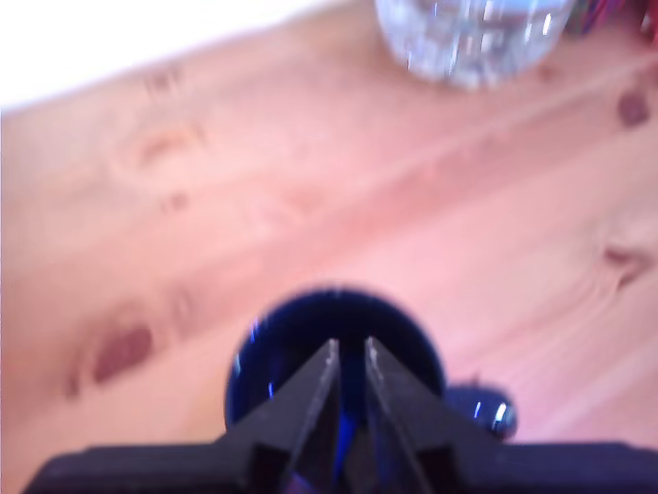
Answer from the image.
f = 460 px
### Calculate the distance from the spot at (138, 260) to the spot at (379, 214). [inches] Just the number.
6.2

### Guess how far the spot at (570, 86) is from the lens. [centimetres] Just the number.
37.6

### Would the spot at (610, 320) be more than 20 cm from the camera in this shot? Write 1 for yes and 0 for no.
1

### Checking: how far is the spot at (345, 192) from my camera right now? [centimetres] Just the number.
32.2

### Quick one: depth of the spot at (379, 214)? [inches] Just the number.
12.4

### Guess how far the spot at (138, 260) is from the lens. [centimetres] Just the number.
29.3

